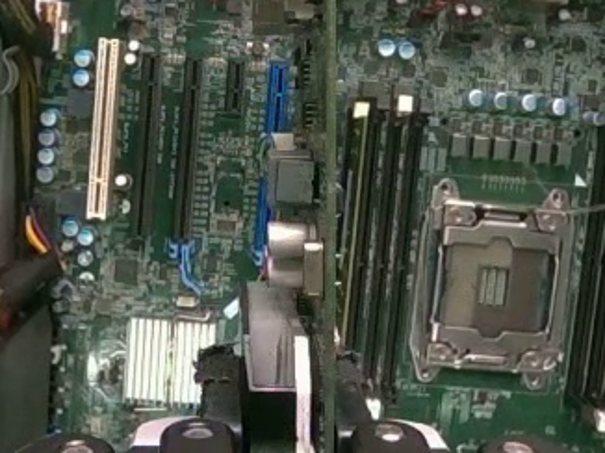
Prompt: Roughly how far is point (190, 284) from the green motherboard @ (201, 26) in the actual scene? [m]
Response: 0.125 metres

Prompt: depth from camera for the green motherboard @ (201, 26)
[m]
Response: 0.345 metres

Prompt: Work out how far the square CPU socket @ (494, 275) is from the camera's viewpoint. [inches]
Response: 14.8 inches

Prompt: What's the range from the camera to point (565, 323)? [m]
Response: 0.385 metres

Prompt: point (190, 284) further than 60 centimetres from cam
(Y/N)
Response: N

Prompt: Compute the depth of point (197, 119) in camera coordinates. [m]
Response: 0.350 metres

